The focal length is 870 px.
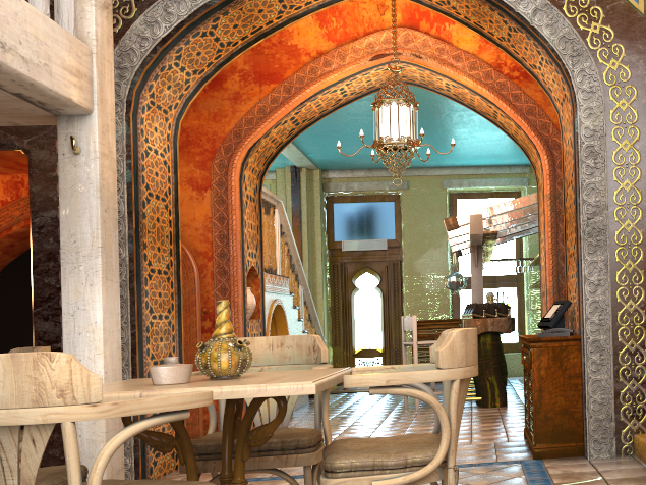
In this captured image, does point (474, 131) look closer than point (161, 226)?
No

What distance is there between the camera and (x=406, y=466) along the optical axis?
3607mm

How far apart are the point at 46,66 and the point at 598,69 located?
4.24 m

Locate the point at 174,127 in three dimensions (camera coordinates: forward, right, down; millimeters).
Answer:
(8752, -1293, -1024)

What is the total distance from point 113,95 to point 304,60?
5379mm

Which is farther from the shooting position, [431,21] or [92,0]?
[431,21]

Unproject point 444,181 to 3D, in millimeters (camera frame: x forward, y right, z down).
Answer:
(18248, 2430, -1278)

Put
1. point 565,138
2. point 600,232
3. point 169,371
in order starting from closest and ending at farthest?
point 169,371
point 600,232
point 565,138

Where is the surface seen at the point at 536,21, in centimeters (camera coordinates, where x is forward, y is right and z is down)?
(721, 171, -185)

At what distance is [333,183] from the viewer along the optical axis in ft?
61.1

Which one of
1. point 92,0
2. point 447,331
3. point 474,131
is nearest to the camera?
point 447,331

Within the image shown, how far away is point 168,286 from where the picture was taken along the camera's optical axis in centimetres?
840

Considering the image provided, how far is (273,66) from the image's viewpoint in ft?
36.0

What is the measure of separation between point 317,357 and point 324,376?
1.28m

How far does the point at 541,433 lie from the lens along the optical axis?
707cm

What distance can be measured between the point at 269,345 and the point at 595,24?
4.08 meters

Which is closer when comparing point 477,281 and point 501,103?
point 501,103

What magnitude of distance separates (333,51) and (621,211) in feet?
15.8

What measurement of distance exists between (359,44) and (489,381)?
15.5 feet

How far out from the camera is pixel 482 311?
11705 millimetres

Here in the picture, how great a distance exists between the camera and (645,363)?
689 centimetres

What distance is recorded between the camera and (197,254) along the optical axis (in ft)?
35.8

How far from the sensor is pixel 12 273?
1209 centimetres
